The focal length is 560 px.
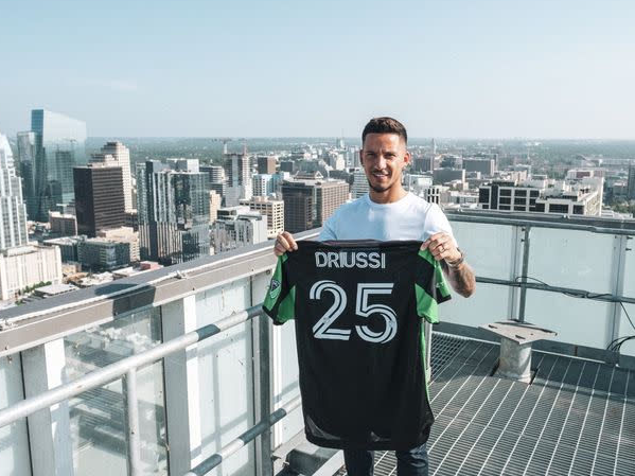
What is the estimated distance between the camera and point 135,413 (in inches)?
57.2

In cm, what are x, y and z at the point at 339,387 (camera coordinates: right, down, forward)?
(7, 50, 188)

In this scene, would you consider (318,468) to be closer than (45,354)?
No

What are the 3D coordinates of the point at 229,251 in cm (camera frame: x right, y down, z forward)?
(-40, 6, 256)

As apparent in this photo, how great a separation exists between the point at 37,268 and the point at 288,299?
71.0 m

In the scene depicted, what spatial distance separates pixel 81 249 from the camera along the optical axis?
243 feet

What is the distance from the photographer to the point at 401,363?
6.01ft

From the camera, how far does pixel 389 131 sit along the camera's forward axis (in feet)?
6.75

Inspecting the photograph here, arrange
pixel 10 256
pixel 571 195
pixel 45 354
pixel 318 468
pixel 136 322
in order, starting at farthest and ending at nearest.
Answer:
1. pixel 10 256
2. pixel 571 195
3. pixel 318 468
4. pixel 136 322
5. pixel 45 354

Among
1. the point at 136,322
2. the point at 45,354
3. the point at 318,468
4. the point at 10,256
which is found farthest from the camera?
the point at 10,256

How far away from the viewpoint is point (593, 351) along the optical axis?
427cm

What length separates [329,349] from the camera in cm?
186

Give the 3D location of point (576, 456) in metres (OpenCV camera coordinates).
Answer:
(1.36, 1.15, 2.94)

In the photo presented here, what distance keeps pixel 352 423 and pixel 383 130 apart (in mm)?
1039

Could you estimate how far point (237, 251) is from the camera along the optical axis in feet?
8.61

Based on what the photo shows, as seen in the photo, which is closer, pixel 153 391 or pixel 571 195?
pixel 153 391

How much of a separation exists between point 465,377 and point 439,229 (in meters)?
2.31

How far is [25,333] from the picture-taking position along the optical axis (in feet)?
4.87

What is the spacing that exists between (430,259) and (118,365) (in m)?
0.95

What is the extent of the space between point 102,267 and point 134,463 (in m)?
77.2

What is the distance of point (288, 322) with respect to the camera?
294 centimetres

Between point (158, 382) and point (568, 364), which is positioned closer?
point (158, 382)

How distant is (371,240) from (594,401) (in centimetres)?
252
